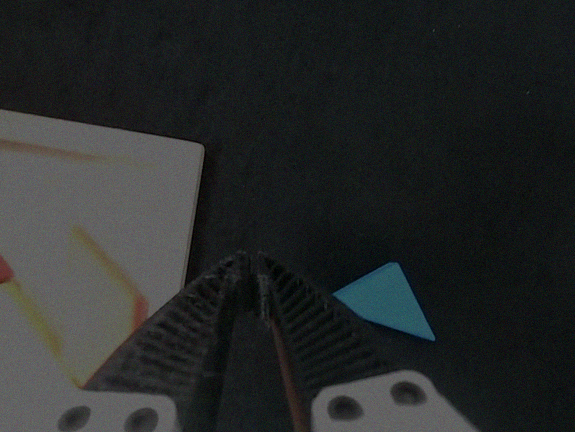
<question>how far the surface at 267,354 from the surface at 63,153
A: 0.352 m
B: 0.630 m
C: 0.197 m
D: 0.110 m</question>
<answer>D</answer>
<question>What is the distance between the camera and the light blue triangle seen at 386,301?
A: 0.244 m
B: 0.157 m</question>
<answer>B</answer>
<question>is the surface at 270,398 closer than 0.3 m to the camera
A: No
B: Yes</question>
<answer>B</answer>
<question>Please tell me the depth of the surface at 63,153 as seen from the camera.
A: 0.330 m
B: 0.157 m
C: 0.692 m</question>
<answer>B</answer>
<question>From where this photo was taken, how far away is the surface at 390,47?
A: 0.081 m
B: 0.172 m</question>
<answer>B</answer>
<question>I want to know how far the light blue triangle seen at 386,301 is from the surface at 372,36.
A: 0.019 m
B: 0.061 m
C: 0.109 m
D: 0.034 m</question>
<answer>C</answer>
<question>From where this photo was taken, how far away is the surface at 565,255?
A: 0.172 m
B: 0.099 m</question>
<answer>A</answer>
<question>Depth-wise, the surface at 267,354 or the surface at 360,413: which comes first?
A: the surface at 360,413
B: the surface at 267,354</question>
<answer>A</answer>
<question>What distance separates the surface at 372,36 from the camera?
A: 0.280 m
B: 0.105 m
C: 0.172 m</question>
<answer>C</answer>
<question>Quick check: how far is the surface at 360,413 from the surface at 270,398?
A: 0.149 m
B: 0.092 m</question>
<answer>B</answer>
